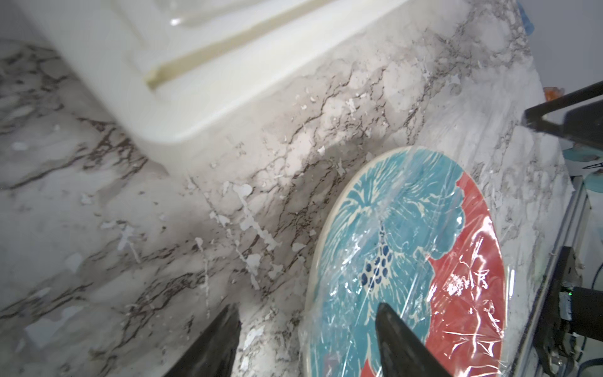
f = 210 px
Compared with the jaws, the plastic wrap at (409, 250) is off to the right.
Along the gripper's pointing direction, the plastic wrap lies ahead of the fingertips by 7 centimetres.
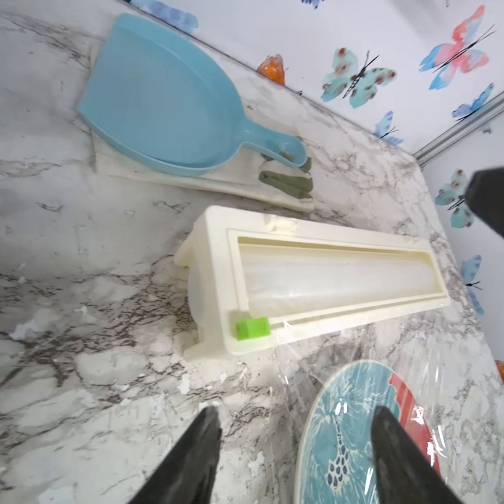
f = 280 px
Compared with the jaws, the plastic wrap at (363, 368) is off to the right.
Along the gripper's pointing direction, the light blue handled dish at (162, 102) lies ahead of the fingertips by 24 centimetres.
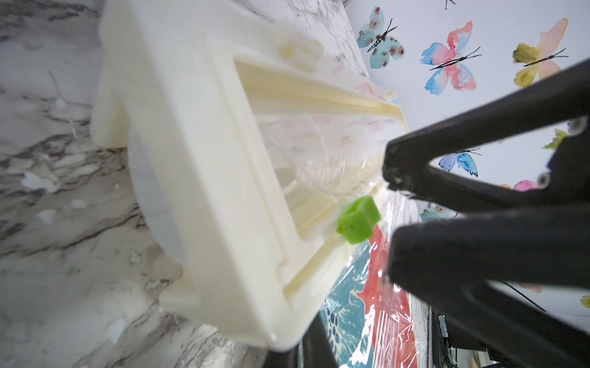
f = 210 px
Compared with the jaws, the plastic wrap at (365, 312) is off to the right.
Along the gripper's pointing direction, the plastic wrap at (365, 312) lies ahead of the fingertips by 8 centimetres.
